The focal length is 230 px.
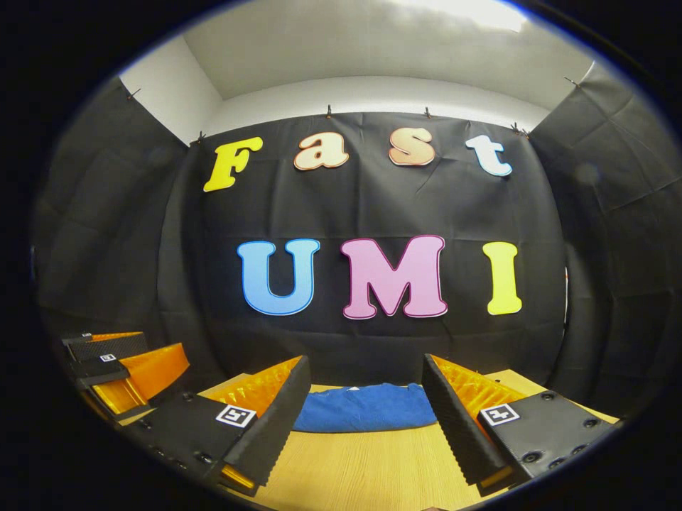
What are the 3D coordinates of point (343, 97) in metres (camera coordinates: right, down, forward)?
(-0.013, -1.025, 1.001)

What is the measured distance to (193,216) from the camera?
88.0 centimetres

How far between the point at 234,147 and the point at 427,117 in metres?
0.987

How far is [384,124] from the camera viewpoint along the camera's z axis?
89.7cm

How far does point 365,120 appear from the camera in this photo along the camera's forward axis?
0.918 metres

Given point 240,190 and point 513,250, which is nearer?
point 513,250

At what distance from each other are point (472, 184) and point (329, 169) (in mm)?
590

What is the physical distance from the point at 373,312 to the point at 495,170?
86.5cm

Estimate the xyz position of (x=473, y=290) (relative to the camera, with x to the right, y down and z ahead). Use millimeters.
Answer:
(460, 138, 689)

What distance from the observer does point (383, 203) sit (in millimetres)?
805

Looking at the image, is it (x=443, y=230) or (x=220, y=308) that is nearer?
(x=443, y=230)

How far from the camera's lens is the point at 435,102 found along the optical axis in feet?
3.043

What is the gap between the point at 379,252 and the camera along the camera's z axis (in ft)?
2.516

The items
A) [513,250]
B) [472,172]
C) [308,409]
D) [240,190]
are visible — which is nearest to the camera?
[308,409]

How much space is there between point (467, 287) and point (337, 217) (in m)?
0.546

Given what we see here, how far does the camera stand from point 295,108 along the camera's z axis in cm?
101.4

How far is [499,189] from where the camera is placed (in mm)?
749

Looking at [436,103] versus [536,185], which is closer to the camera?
[536,185]

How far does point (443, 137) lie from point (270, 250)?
944 mm

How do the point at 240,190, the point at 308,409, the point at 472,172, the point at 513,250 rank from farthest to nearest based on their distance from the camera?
the point at 240,190 > the point at 472,172 > the point at 513,250 > the point at 308,409

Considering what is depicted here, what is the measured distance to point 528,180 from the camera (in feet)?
2.381

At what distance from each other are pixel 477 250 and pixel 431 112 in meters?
0.871

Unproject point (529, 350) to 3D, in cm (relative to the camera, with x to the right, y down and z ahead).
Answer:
(76.2, 44.0, 60.8)
